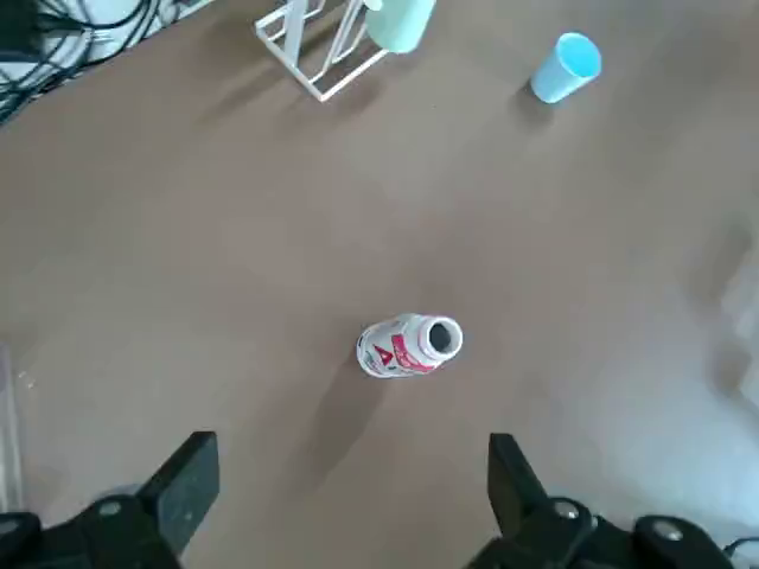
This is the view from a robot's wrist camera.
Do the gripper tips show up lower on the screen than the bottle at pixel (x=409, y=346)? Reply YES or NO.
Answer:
YES
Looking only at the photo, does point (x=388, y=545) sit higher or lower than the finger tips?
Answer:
lower
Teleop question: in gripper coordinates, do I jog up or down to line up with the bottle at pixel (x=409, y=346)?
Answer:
down
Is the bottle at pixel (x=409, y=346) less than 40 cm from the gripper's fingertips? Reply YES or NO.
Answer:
YES
